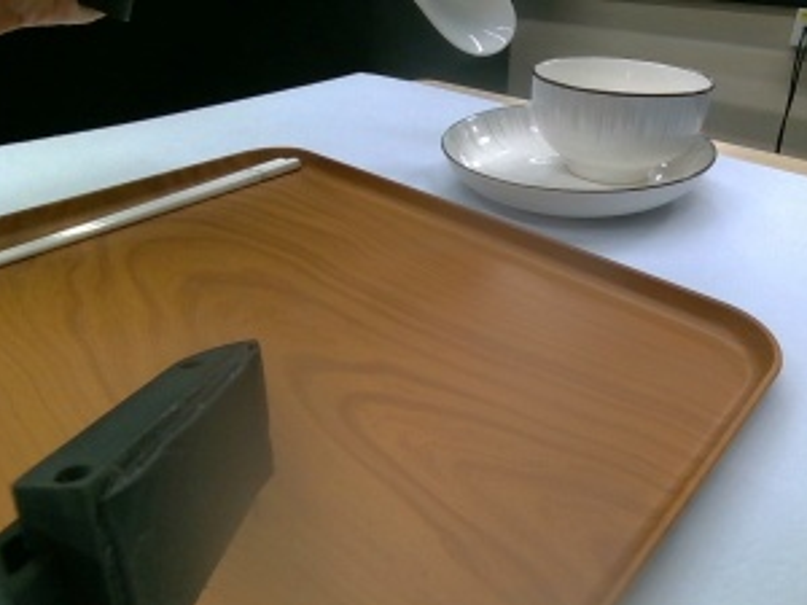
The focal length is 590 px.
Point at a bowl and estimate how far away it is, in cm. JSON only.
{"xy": [620, 108], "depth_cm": 32.8}
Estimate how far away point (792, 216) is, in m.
0.36
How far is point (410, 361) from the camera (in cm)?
23.8
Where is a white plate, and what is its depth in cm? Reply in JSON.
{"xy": [504, 159], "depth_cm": 42.5}
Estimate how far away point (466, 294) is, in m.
0.28
